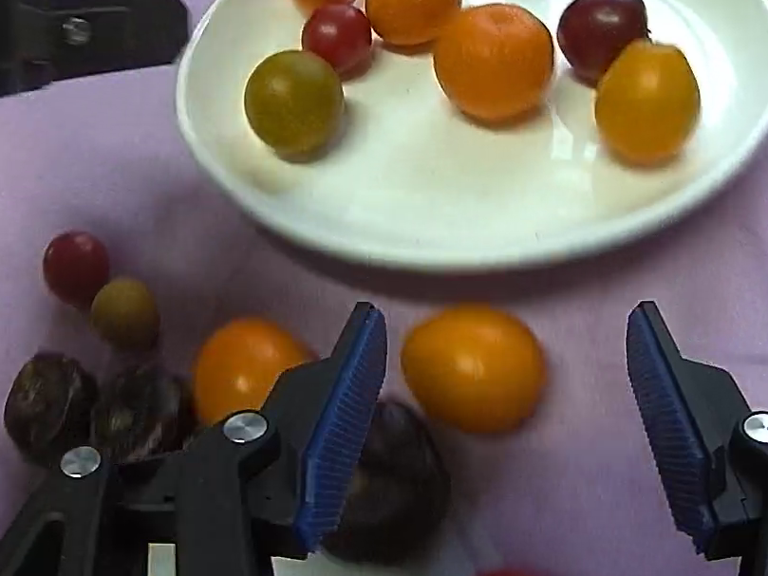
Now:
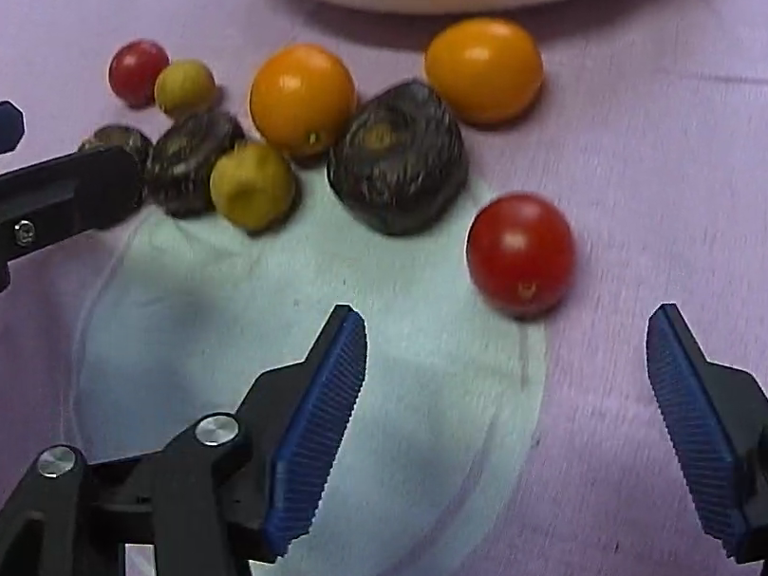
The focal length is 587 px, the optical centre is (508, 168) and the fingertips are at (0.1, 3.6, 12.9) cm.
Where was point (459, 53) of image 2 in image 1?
[446, 364]
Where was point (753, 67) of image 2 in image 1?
out of view
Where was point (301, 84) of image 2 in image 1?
[250, 387]
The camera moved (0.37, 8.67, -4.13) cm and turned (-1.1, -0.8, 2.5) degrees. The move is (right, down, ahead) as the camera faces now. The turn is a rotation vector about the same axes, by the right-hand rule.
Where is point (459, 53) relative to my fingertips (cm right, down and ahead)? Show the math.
Same point in image 1: (446, 364)
Lens distortion: small
With the camera's turn undone = (446, 364) rotated by (1.1, 0.8, -2.5) degrees = (463, 354)
Shift in y = 354 - 53 = 301 px
Pixels from centre = 354 - 168 = 186 px
Depth = (focal length * move down - pixels from centre * move ahead) / shift = (587 * 8.67 - 186 * (-4.13)) / 301 = (5089.29 - (-768.18)) / 301 = 5857.47 / 301 = 19.5 cm
Right of the camera = (x - centre x) * depth / focal length = (459 - 508) * 19.5 / 587 = -1.6 cm
Down from the camera = (y - centre y) * depth / focal length = (53 - 168) * 19.5 / 587 = -3.8 cm
Offset = (right, down, depth) - fingertips = (-1.6, -3.8, 19.5) - (0.1, 3.6, 12.9) = (-1.7, -7.4, 6.6) cm
Between the fingers? no
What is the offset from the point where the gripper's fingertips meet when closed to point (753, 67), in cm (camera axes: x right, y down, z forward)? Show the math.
Same point in image 1: out of view, so can't triangulate
Estimated depth ≈ 20.9 cm
Right of the camera ≈ 9.4 cm
Down from the camera ≈ -3.9 cm
Offset = (right, down, depth) - fingertips = (9.4, -3.9, 20.9) - (0.1, 3.6, 12.9) = (9.3, -7.5, 8.0) cm
Between the fingers? no
